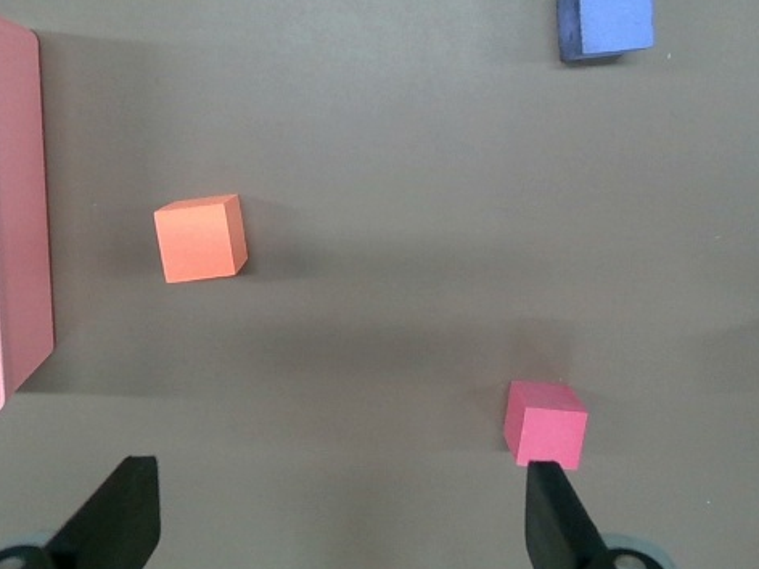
<question>Aligning with the blue block at x=607, y=13. Lateral correction? Vertical correction?</question>
<answer>About 186 millimetres to the right and 211 millimetres up.</answer>
<question>what's the forward distance to the blue block at x=607, y=13 from the fingertips along the gripper's pointing direction</question>
<answer>348 millimetres in the pointing direction.</answer>
